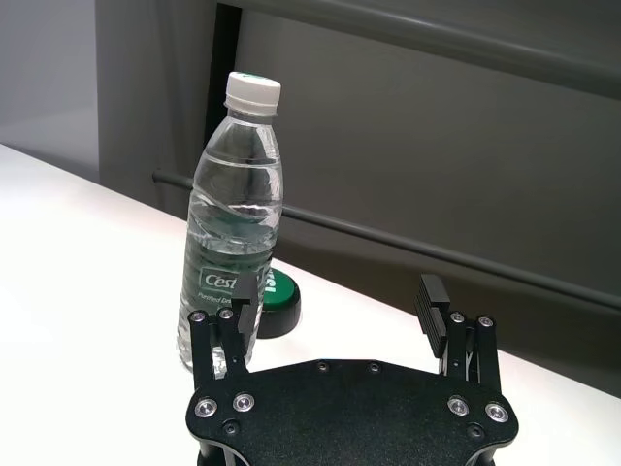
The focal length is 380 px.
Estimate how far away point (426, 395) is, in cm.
10.5
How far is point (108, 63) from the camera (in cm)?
54.4
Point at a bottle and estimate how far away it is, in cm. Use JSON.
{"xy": [236, 198], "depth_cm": 23.2}
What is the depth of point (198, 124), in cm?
88.9
